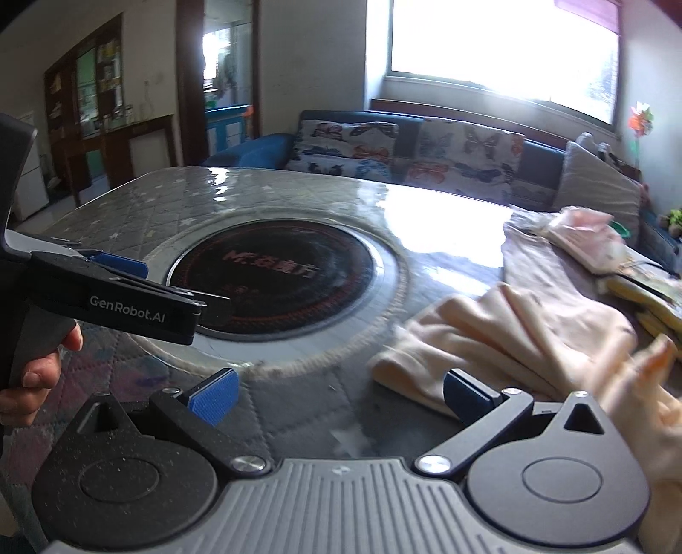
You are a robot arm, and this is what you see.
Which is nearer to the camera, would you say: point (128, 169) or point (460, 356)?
point (460, 356)
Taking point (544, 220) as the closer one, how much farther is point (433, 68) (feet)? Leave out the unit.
5.3
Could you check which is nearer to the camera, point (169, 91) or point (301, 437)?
point (301, 437)
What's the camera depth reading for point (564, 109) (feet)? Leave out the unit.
5.8
